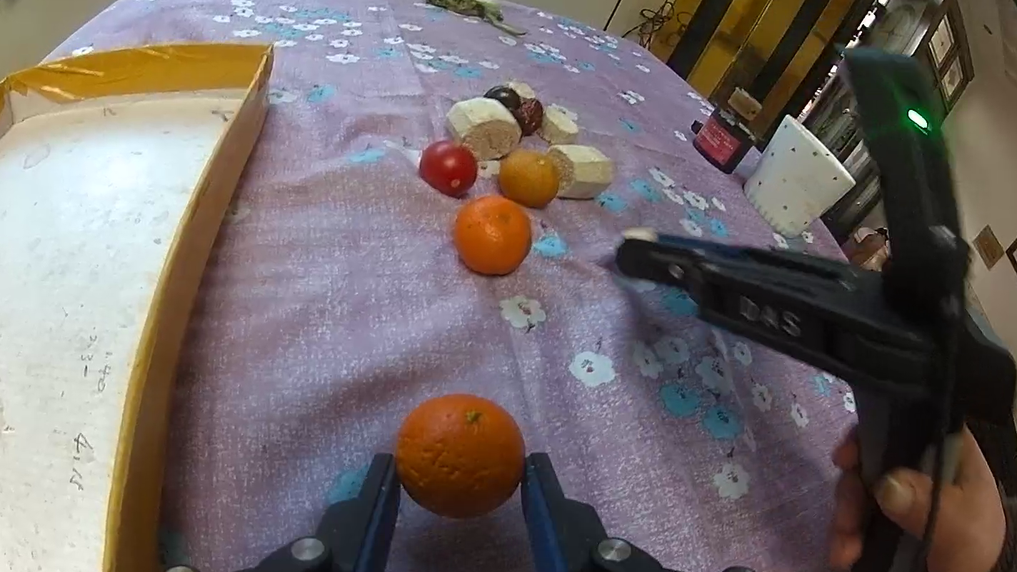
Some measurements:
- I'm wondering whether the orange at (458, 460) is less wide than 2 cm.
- no
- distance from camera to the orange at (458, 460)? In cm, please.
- 10.4 cm
